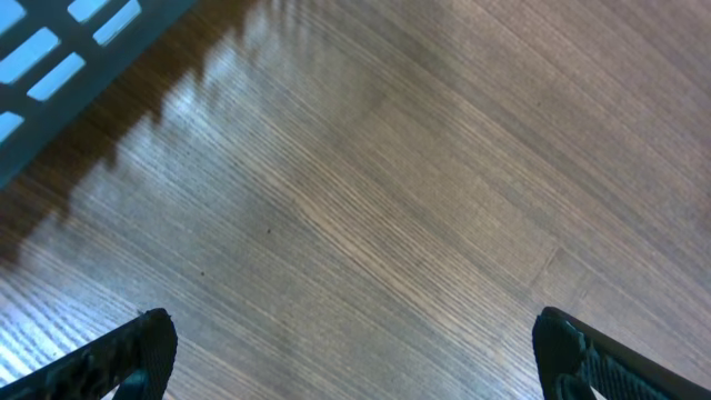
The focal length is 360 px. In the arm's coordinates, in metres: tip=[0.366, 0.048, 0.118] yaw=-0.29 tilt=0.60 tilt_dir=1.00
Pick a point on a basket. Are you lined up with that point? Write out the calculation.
Basket: at (44, 56)
Going straight down, the gripper lands at: (315, 280)
Offset right in the image: about -0.116 m
Offset up in the image: about 0.096 m
Image right, in the arm's axes = (cos(yaw), sin(yaw)) = (cos(-0.29), sin(-0.29)) = (0.958, -0.286)
Image up, in the arm's axes = (-sin(yaw), cos(yaw)) = (0.286, 0.958)
Move = offset right * image right + offset up * image up = -0.116 * (0.958, -0.286) + 0.096 * (0.286, 0.958) = (-0.084, 0.125) m
Target = tip + move = (0.366, 0.048) + (-0.084, 0.125) = (0.282, 0.173) m
Length of the move = sqrt((-0.084)^2 + 0.125^2) = 0.151 m
Lined up (within 0.02 m)? 0.151 >= 0.02, so no
